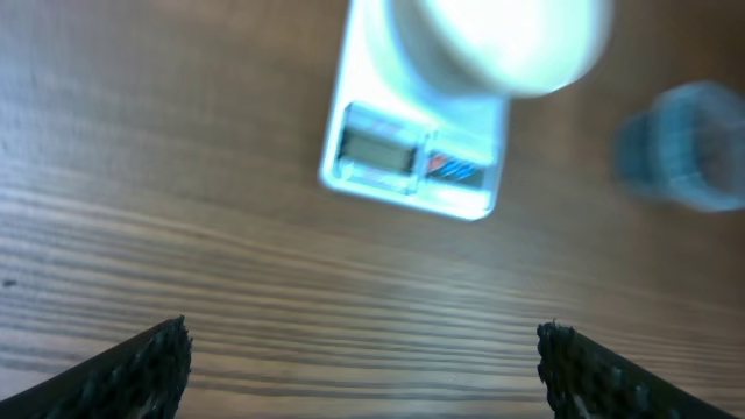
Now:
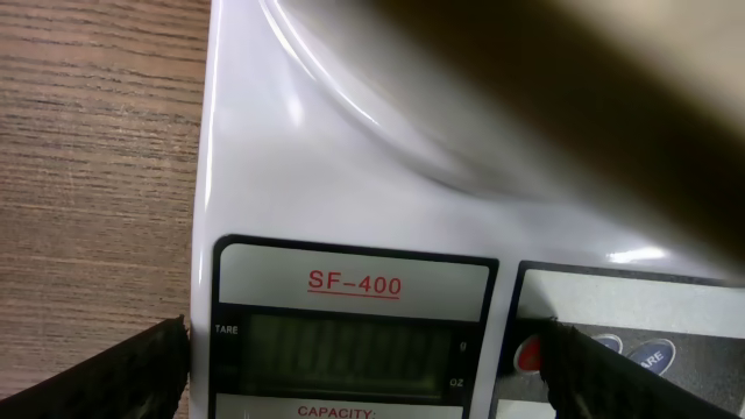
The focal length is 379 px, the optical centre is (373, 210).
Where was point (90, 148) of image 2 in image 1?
[283, 71]
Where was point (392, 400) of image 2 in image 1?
[394, 172]
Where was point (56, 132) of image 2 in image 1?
[271, 62]
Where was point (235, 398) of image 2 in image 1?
[345, 162]
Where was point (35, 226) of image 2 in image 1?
[258, 95]
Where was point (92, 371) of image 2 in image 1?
on the gripper
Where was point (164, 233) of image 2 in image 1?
[308, 109]
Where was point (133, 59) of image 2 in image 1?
[303, 43]
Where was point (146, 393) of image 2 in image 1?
on the gripper
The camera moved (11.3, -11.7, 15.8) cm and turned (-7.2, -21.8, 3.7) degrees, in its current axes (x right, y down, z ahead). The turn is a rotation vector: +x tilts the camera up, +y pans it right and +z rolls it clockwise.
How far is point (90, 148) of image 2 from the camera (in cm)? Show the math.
Match in image 1: (283, 71)
Lens distortion: small
With the camera's turn undone = (283, 71) rotated by (7.2, 21.8, -3.7) degrees = (418, 19)
Shift in x = 418 − 90 = 328 px
Pixels from centre = 418 − 373 = 45 px
Depth = (focal length × move right − pixels from centre × move ahead) ÷ shift = (379 × 11.3 − 45 × 15.8) ÷ 328 = (4282.7 − 711) ÷ 328 = 3571.7 ÷ 328 = 10.9 cm
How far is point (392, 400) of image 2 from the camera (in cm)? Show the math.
Match in image 1: (394, 172)
Lens distortion: small
With the camera's turn undone = (394, 172) rotated by (7.2, 21.8, -3.7) degrees = (547, 109)
Shift in y = 109 − 400 = -291 px
Pixels from centre = 109 − 210 = -101 px
Depth = (focal length × move down − pixels from centre × move ahead) ÷ shift = (379 × (-11.7) − (-101) × 15.8) ÷ (-291) = (-4434.3 − (-1595.8)) ÷ (-291) = -2838.5 ÷ (-291) = 9.8 cm
